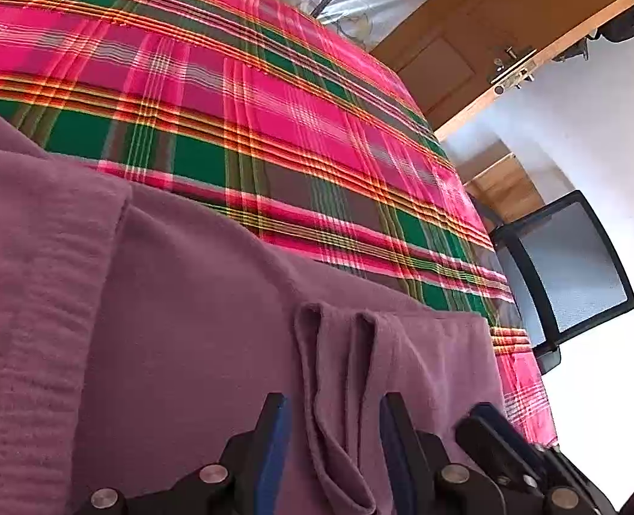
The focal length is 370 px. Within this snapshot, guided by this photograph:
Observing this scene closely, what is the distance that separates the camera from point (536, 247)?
42.16 inches

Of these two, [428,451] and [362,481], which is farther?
[362,481]

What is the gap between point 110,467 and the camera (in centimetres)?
9.4

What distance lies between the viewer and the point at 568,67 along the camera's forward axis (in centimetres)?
107.7

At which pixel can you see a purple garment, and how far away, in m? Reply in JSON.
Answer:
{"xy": [172, 306], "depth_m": 0.141}

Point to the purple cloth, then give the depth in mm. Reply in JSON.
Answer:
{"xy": [341, 414], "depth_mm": 155}

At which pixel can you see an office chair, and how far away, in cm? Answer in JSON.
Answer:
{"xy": [563, 270], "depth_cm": 99.5}

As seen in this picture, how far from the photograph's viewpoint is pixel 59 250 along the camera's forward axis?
0.100m

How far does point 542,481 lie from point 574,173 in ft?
4.247

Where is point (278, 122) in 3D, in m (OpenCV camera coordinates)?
(-0.032, -0.111, 0.289)

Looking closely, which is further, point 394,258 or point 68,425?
point 394,258

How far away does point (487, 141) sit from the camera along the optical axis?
1.358 metres

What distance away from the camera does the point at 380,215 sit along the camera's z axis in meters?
0.307

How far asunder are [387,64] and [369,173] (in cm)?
155.0

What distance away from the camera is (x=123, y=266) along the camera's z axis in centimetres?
13.5

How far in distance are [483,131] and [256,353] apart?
60.25 inches

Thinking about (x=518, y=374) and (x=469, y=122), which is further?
(x=469, y=122)

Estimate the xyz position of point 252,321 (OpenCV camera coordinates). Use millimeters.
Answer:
(-29, 28, 159)

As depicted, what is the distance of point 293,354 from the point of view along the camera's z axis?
0.164 m

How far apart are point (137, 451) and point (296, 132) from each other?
0.856 ft
